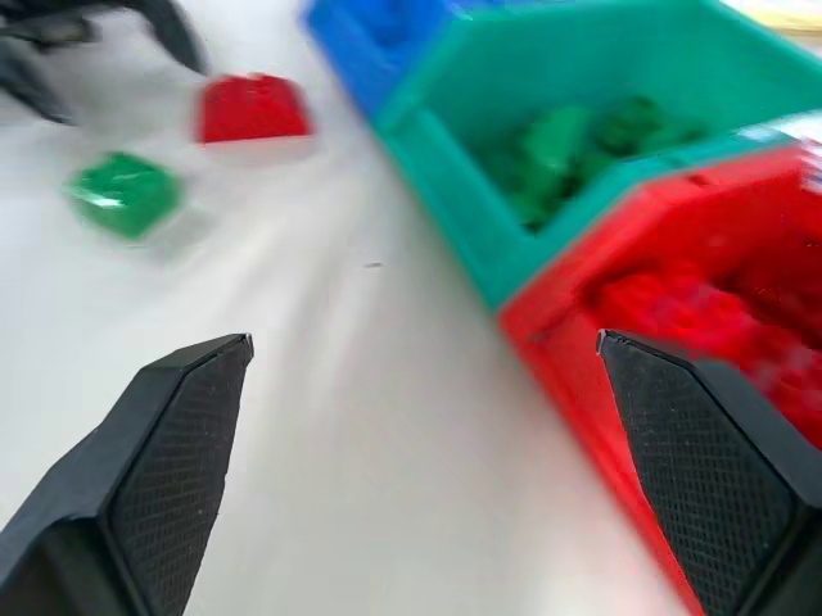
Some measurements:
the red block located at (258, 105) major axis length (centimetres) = 5.5
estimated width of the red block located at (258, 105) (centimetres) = 3.2
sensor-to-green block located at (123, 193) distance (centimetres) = 21.8
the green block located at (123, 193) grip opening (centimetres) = 3.8
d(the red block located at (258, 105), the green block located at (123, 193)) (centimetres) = 8.9
